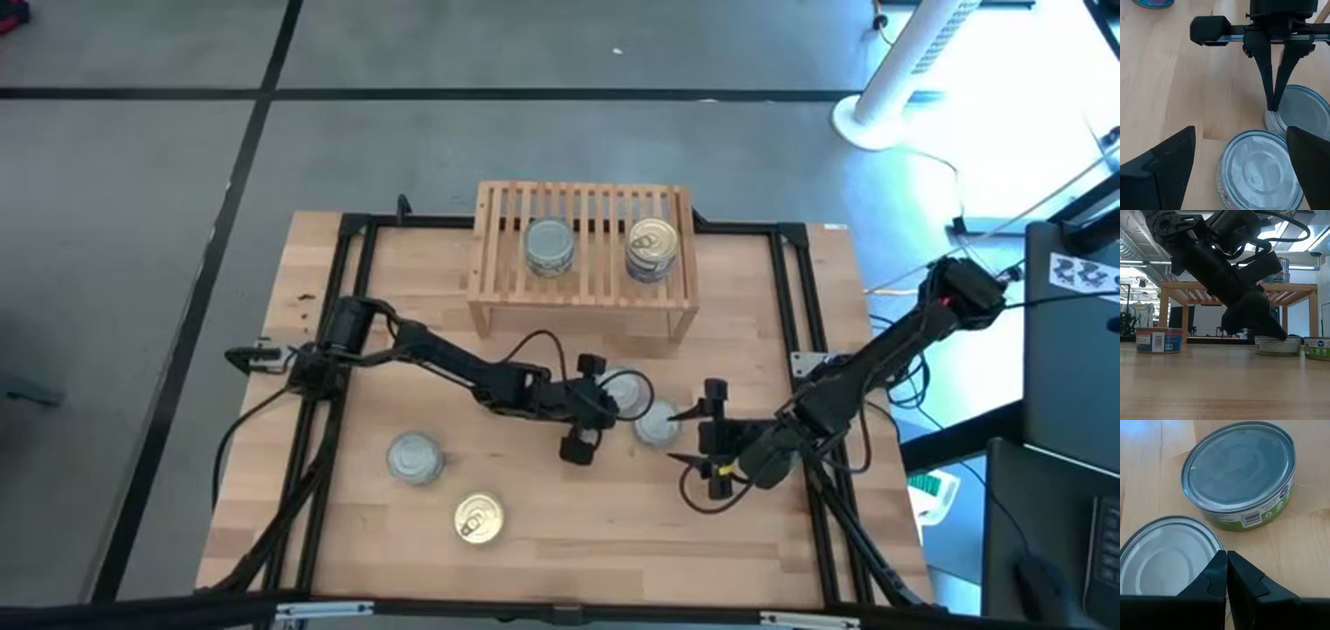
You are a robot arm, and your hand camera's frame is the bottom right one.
- the green label located at [1270, 514] observed depth: 0.137 metres
- the surface at [1280, 496] distance to camera: 0.131 metres
- Euclidean the surface at [1269, 476]–the green label located at [1270, 514]: 0.026 metres
- the surface at [1146, 466] to the surface at [1280, 496] straight line: 0.166 metres
- sensor-to-surface at [1288, 579] distance: 0.126 metres
